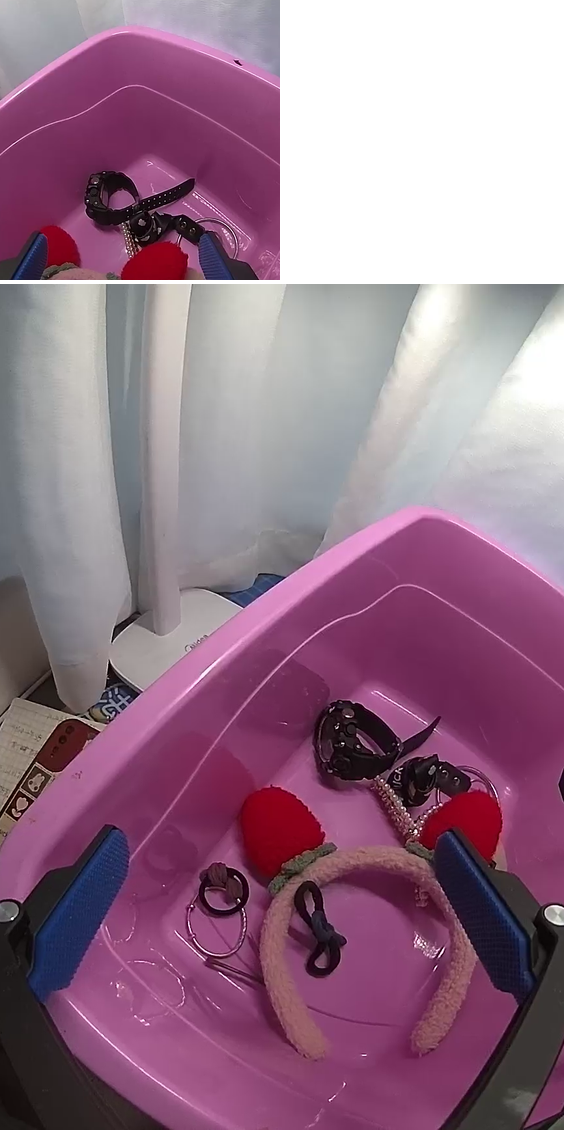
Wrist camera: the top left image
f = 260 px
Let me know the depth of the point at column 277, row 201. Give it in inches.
approximately 8.4 inches
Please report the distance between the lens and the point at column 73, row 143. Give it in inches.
approximately 11.0 inches
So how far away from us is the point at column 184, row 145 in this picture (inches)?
approximately 11.5 inches
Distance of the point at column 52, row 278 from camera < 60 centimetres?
yes
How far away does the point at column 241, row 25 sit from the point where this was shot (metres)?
approximately 0.162 metres
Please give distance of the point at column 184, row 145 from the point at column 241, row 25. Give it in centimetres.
approximately 15.9 centimetres
